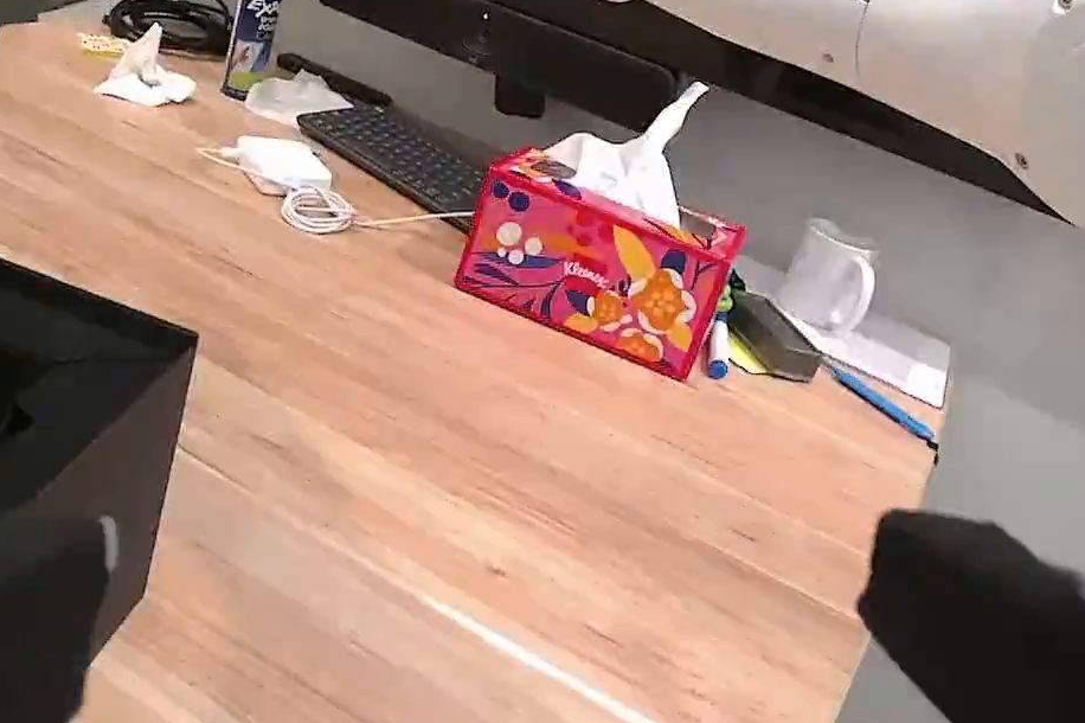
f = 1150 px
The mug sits 120 centimetres from the camera.
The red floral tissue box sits 101 centimetres from the camera.
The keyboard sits 136 centimetres from the camera.
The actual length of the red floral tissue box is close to 23 centimetres.
